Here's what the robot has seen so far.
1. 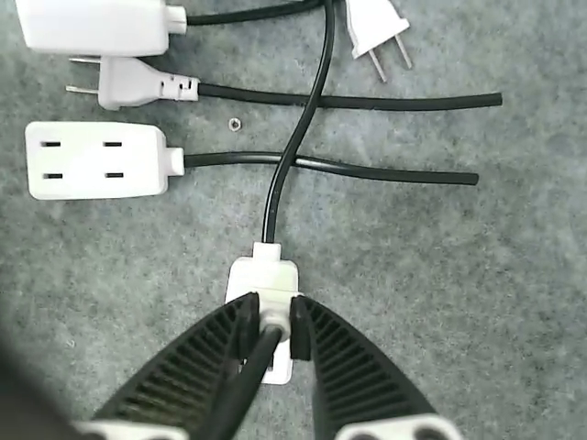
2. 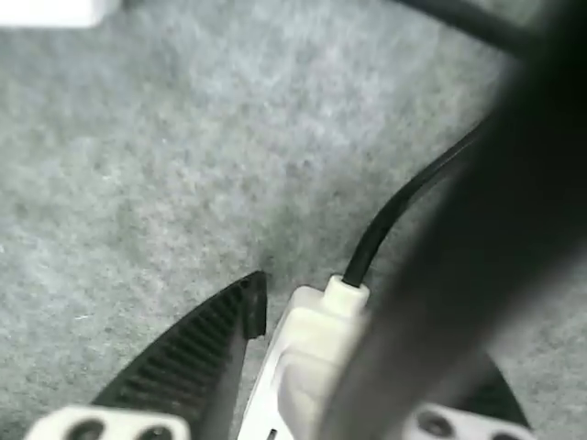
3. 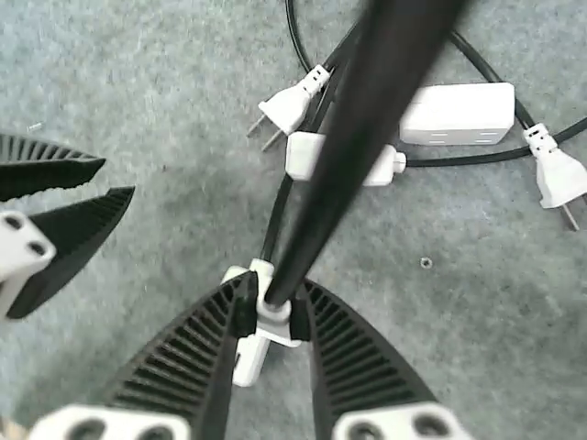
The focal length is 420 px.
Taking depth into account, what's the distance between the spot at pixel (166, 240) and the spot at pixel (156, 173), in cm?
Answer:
Measured in 3D, the distance from the spot at pixel (166, 240) to the spot at pixel (156, 173) is 4.0 centimetres.
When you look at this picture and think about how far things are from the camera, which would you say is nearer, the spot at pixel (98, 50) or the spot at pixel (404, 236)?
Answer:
Between the spot at pixel (98, 50) and the spot at pixel (404, 236), the one closer to the camera is the spot at pixel (404, 236).
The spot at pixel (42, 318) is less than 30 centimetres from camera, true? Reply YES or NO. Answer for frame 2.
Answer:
YES
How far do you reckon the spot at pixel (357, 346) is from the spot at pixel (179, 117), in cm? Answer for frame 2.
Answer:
The segment joining the spot at pixel (357, 346) and the spot at pixel (179, 117) has a length of 7.1 centimetres.
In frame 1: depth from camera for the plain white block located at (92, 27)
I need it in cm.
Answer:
The depth of the plain white block located at (92, 27) is 14.6 centimetres.
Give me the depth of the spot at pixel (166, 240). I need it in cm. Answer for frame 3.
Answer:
The spot at pixel (166, 240) has a depth from the camera of 22.6 centimetres.
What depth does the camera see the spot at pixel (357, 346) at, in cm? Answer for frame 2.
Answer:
Measured from the camera, the spot at pixel (357, 346) is 10.3 centimetres away.
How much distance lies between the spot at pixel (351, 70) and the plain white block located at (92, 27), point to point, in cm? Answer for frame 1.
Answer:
The straight-line distance between the spot at pixel (351, 70) and the plain white block located at (92, 27) is 10.4 centimetres.
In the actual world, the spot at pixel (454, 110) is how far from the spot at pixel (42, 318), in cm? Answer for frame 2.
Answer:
The actual distance between the spot at pixel (454, 110) and the spot at pixel (42, 318) is close to 13.8 centimetres.
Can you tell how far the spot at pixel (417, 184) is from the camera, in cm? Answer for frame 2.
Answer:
Relative to the camera, the spot at pixel (417, 184) sits at a depth of 10.6 centimetres.
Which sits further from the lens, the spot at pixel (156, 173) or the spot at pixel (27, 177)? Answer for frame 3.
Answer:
Of the spot at pixel (27, 177) and the spot at pixel (156, 173), the more distant from the viewpoint is the spot at pixel (156, 173).
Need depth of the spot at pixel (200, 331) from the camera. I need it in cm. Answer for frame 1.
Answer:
Seen from the camera, the spot at pixel (200, 331) lies at a depth of 10.1 centimetres.
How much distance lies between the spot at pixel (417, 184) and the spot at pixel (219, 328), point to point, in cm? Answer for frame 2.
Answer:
The Euclidean distance from the spot at pixel (417, 184) to the spot at pixel (219, 328) measures 6.1 centimetres.
